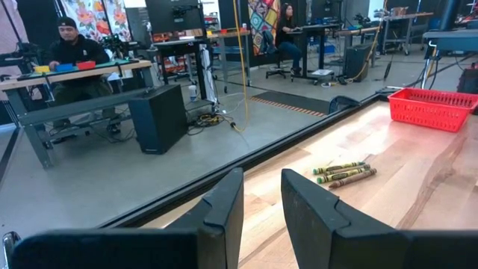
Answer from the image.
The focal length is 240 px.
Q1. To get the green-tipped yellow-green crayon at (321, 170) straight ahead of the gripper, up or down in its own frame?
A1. down

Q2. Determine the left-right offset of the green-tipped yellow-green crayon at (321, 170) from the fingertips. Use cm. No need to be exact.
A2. 12 centimetres right

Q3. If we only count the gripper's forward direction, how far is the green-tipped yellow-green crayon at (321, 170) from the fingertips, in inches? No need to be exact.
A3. 10 inches

